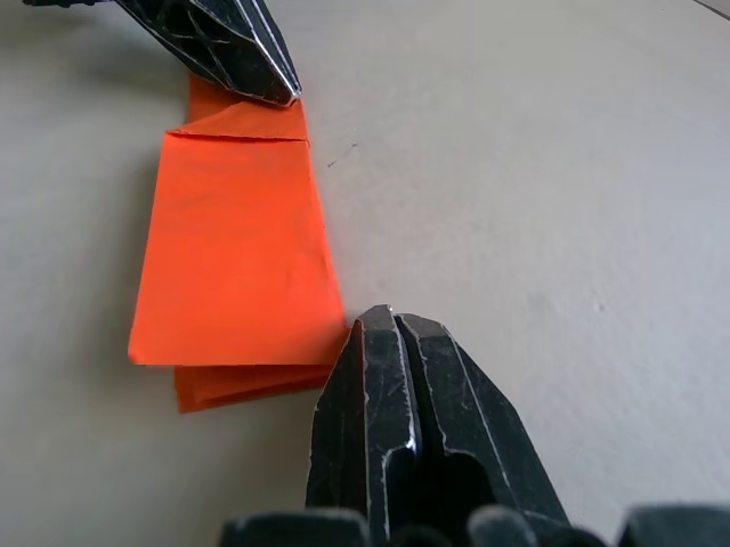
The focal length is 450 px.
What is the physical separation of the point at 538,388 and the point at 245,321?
0.069 m

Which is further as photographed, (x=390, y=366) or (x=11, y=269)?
(x=11, y=269)

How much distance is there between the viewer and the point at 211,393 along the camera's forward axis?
93mm

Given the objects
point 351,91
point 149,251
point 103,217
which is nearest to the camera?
point 149,251

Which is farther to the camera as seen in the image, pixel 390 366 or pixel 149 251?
pixel 149 251

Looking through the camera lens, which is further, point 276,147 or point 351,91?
point 351,91

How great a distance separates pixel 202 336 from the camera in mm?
86

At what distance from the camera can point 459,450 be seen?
57 mm

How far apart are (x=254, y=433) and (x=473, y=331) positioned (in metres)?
0.057

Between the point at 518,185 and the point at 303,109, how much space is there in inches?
2.94

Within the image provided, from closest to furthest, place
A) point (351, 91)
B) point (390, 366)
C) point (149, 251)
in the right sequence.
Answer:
point (390, 366) < point (149, 251) < point (351, 91)

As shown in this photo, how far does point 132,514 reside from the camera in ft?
0.279

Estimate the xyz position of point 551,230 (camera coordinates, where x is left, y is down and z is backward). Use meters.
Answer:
(-0.055, -0.012, -0.132)

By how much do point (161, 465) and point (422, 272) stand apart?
0.075 meters

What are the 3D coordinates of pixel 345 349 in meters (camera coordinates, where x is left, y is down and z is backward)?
(0.004, 0.014, -0.081)

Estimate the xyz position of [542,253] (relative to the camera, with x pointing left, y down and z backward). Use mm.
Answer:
(-50, -5, -127)

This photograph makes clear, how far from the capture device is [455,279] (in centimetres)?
11.9

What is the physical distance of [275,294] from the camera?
9.6cm

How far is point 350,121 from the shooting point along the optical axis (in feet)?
0.490

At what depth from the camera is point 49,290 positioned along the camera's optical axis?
0.110 meters

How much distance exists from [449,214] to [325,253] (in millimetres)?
44

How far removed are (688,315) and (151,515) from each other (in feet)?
0.457

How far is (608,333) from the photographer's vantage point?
116mm
